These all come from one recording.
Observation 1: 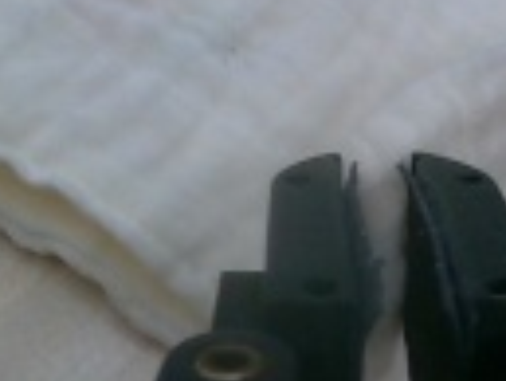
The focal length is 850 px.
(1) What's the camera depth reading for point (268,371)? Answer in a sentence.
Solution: It's roughly 0.070 m from the lens.
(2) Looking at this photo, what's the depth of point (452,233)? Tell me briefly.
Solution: Roughly 0.085 m from the viewpoint.
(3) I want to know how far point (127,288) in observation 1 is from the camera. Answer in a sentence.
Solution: Its depth is about 0.115 m.
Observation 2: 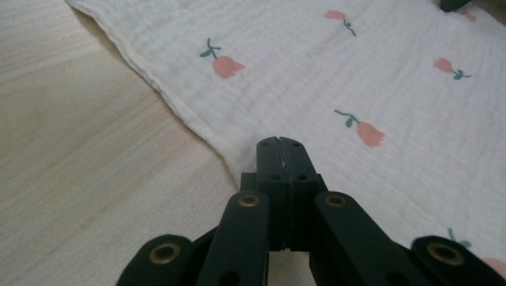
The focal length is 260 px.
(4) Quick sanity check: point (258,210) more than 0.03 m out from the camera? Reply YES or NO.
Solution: YES.
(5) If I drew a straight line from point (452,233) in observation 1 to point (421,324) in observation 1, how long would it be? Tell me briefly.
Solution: Best guess: 0.010 m.
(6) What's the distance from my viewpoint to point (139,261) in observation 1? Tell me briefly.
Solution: Around 0.110 m.
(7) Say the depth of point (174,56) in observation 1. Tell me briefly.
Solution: Estimated at 0.139 m.
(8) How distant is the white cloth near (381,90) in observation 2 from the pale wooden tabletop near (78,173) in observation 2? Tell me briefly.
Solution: 0.167 m
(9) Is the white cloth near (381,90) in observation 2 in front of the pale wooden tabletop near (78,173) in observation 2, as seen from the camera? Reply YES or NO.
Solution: NO.
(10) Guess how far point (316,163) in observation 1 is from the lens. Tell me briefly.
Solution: Somewhere near 0.101 m.
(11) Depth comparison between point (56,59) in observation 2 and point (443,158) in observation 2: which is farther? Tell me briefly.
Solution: Farther: point (443,158) in observation 2
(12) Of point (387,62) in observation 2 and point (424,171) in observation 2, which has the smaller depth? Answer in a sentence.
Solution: The closer one is point (424,171) in observation 2.
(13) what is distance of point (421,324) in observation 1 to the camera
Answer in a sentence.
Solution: It's about 0.088 m away.
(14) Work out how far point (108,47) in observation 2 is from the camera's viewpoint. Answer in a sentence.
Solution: It's 0.131 m away.
